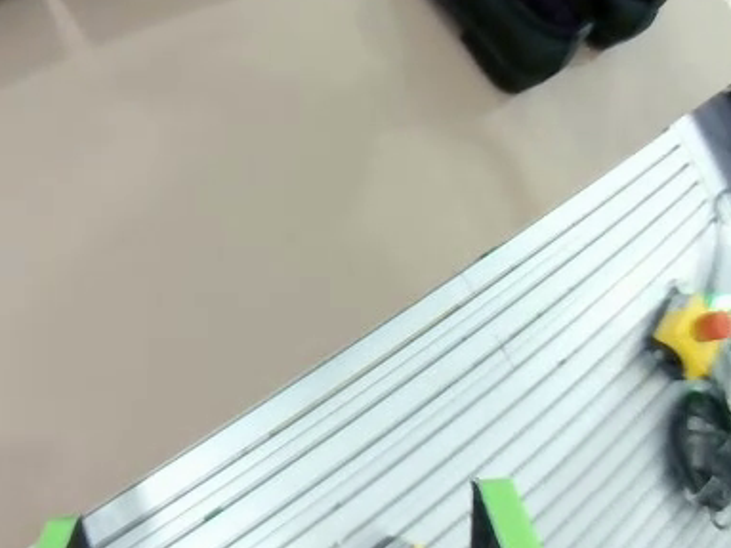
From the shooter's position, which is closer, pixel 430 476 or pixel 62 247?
pixel 62 247

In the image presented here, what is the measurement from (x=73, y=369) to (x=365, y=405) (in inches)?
12.16

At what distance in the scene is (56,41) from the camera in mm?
445

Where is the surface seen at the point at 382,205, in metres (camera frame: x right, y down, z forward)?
(0.014, -0.053, 0.535)

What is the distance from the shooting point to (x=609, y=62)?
2.317ft

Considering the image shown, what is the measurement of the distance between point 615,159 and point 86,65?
0.503 metres

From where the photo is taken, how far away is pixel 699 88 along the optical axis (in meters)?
0.783

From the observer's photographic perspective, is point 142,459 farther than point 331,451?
No

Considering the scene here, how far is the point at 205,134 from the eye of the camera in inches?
18.97

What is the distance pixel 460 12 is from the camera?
0.581 m

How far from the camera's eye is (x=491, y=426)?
70.5cm

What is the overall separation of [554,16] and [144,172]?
37.2cm

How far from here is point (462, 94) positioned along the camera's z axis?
0.597 metres

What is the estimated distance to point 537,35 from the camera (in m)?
0.556

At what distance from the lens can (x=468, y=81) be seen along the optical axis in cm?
60.3

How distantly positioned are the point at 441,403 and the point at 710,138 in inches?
82.69

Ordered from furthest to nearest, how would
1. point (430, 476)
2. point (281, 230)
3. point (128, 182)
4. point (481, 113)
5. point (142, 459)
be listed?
point (430, 476), point (481, 113), point (281, 230), point (128, 182), point (142, 459)

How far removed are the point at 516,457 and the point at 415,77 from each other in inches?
15.83

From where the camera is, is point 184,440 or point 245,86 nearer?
point 184,440

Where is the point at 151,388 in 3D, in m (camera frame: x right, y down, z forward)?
(-0.137, 0.074, 0.429)

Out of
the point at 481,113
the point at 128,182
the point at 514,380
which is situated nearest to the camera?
the point at 128,182

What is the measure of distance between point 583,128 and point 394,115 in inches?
8.59

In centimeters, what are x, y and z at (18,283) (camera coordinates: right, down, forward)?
(-22.0, 0.4, 40.3)
